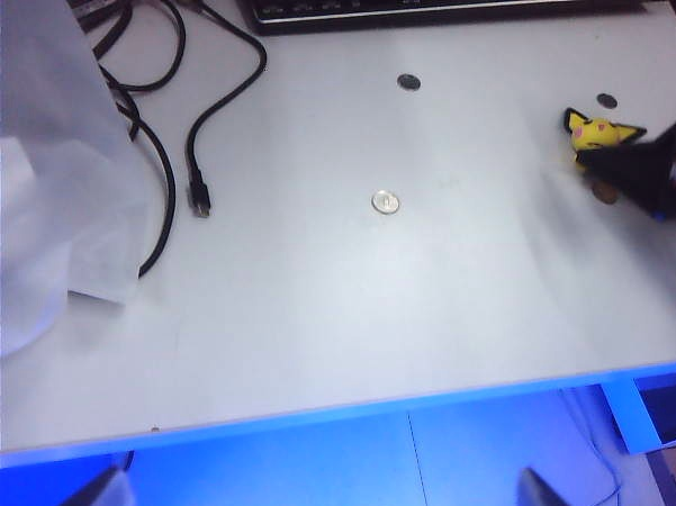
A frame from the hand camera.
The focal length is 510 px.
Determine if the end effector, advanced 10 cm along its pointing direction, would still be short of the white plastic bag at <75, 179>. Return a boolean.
true
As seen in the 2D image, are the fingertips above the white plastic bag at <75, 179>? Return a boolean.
false
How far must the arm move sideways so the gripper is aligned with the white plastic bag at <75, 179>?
left by 15.1 cm
